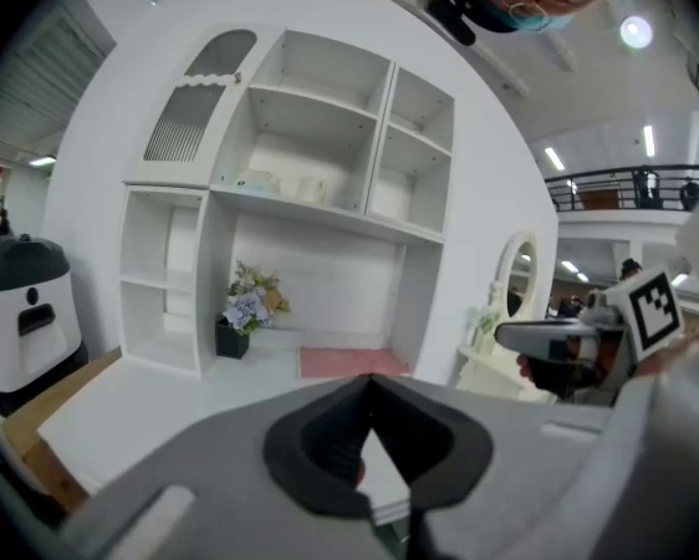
Tell me if the spot at 259,152 is nearer to the camera than 40 inches.
A: Yes
B: No
A: Yes
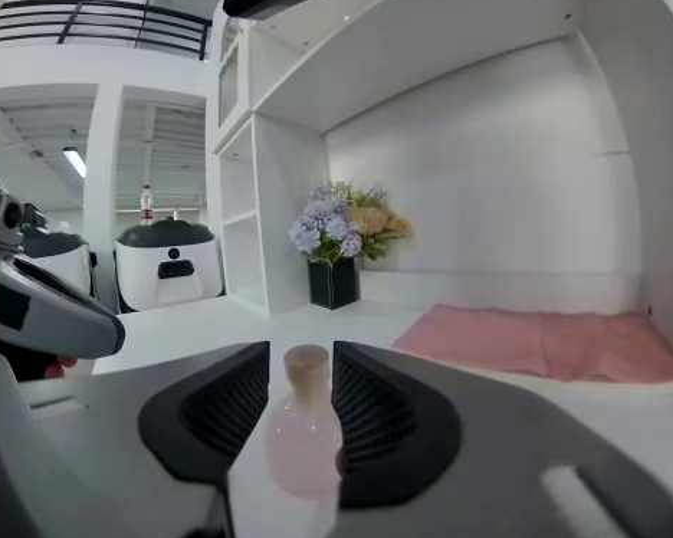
Tell me if the spot at 409,98 is nearer to the camera than 10 inches.
A: No
B: Yes
A: No
